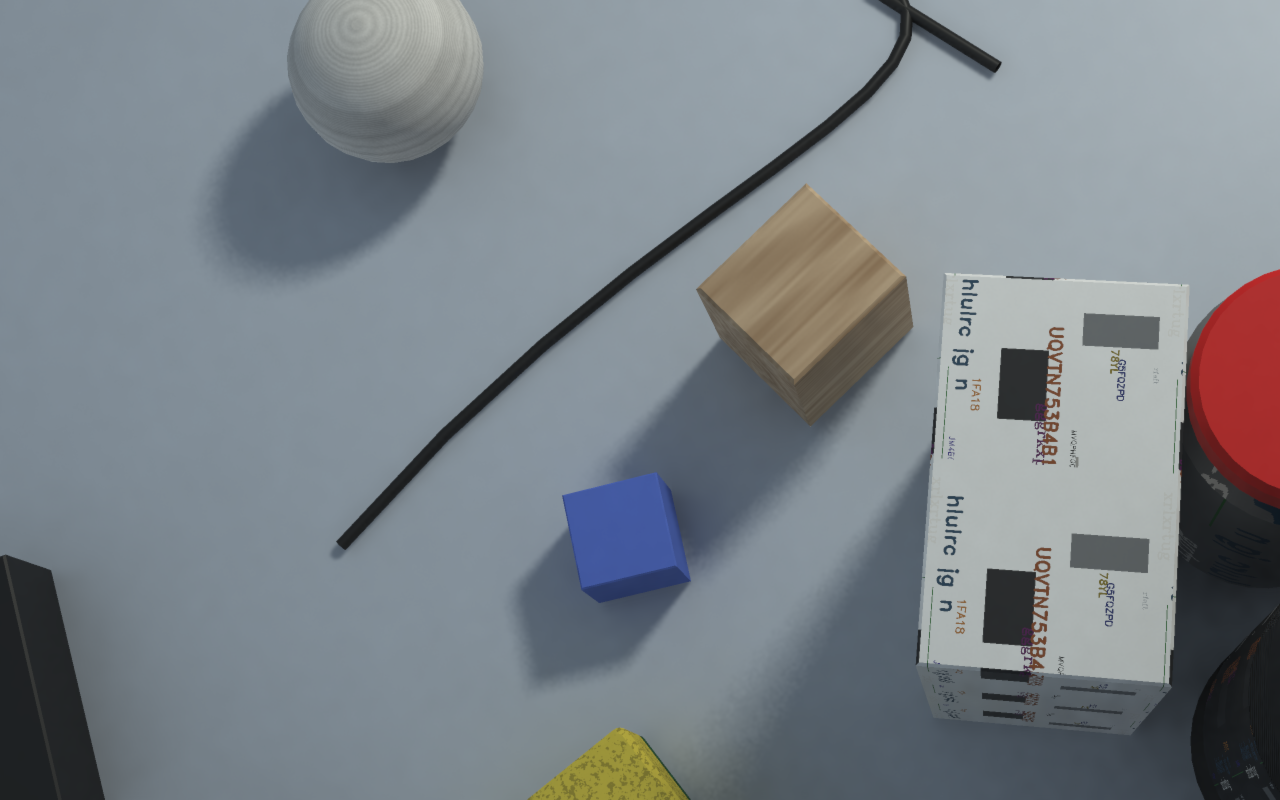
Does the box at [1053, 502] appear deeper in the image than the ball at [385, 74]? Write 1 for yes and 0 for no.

0

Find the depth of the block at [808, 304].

~621 mm.

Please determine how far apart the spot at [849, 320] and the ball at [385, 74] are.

~174 mm.

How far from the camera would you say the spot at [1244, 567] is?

~600 mm.

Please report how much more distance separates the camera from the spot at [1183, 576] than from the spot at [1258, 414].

~123 mm.

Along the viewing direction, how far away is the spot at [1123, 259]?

~668 mm.

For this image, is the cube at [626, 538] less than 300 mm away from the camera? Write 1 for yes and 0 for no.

0

